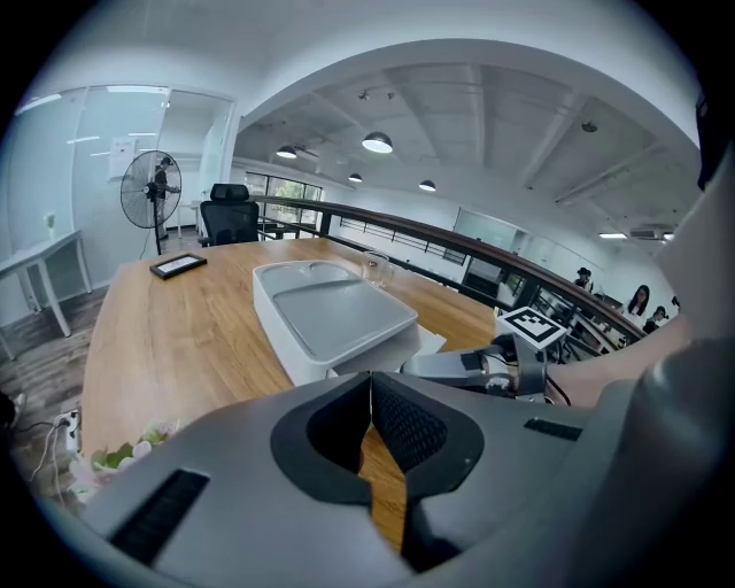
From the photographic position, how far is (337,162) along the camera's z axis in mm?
4690

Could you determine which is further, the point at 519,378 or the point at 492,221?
the point at 492,221

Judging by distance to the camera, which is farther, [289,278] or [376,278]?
[376,278]

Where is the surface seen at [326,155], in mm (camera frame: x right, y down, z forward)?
(-1248, -4111, 4342)

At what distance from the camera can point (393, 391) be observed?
82 mm

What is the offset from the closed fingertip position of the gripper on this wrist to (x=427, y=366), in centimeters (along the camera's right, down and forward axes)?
(5.2, 2.3, 5.3)

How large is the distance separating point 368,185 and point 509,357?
655.5 centimetres

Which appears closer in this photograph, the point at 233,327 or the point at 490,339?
the point at 233,327

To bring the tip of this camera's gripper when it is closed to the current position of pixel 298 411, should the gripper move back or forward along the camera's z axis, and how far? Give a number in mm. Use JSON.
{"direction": "back", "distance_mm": 50}

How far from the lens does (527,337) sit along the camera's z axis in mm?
143

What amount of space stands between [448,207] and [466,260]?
1.800 meters

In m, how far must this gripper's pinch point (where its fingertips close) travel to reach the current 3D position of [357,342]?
0.085

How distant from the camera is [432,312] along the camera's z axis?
48.1cm

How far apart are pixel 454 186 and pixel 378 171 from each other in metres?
2.484

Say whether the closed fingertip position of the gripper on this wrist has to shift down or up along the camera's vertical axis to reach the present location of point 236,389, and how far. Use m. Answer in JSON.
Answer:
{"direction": "down", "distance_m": 0.070}

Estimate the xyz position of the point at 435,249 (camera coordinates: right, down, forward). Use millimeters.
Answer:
(2291, -1445, 5580)

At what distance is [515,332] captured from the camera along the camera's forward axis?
153 millimetres

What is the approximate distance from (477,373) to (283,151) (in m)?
5.239

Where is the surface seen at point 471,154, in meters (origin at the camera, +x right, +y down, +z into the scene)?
(2.618, -3.508, 3.325)

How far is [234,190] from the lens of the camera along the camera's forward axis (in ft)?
3.820

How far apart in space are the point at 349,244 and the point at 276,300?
0.897 metres

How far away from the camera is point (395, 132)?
3.363 meters

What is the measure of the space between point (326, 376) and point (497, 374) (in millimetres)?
172

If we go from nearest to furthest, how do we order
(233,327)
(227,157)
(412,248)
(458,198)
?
(233,327), (227,157), (458,198), (412,248)

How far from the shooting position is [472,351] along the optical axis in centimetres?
16.3

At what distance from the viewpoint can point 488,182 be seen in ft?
12.451

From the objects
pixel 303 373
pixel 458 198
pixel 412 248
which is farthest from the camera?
pixel 412 248
